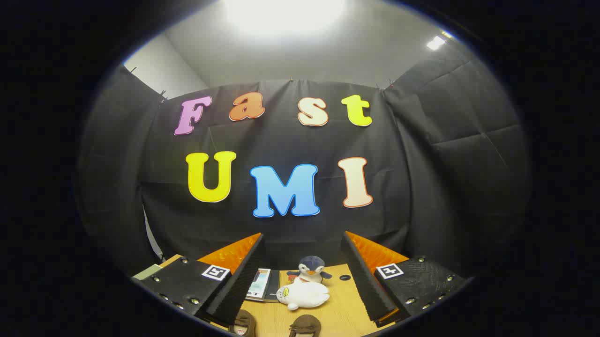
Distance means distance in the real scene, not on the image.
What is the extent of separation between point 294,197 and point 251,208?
233mm

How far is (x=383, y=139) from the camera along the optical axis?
0.861m

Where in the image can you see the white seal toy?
(302, 295)

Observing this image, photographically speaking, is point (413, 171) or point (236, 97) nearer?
point (413, 171)

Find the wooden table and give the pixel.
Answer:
[338,313]

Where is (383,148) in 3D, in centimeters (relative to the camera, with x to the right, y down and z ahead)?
(48.3, -18.3, 84.7)

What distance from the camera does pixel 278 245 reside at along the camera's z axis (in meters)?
0.720

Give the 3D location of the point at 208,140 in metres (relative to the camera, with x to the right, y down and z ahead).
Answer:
(-0.588, -0.242, 0.790)

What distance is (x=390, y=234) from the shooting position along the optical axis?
746 millimetres

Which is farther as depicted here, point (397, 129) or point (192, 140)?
point (397, 129)

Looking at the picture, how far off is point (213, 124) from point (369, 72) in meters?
2.292

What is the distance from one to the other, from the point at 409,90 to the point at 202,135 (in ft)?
4.467

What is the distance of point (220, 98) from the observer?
0.858 metres

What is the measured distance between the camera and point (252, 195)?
0.757 metres

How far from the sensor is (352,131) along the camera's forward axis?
0.879m

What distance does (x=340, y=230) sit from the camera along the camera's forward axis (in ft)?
2.483

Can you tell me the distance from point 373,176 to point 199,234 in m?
1.089

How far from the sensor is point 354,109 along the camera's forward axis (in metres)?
0.915

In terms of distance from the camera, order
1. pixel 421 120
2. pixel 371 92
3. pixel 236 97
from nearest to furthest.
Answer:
pixel 421 120 → pixel 236 97 → pixel 371 92
